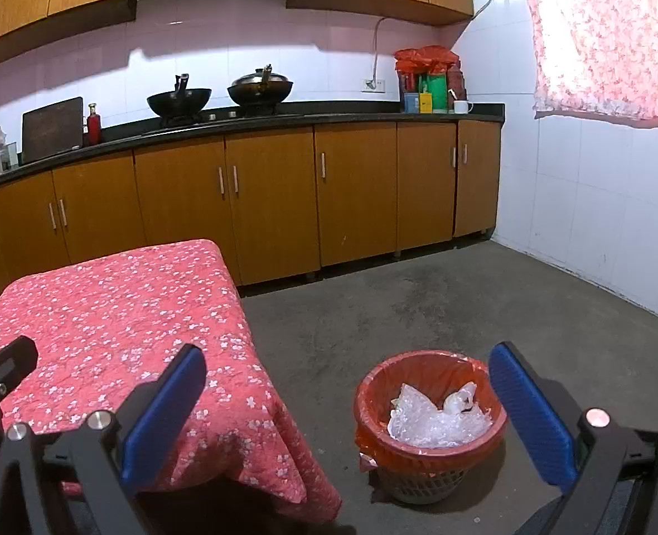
1. Please report the distance between the lens and the round bin at column 429, row 424. (Unit: cm)
53.0 cm
2. How far away does the surface at column 233, row 376 sit from the point where this was shot (cm)?
33.6 cm
3. In this image, is the surface at column 174, row 322 over 100 cm away from the camera? Return a boolean.
False
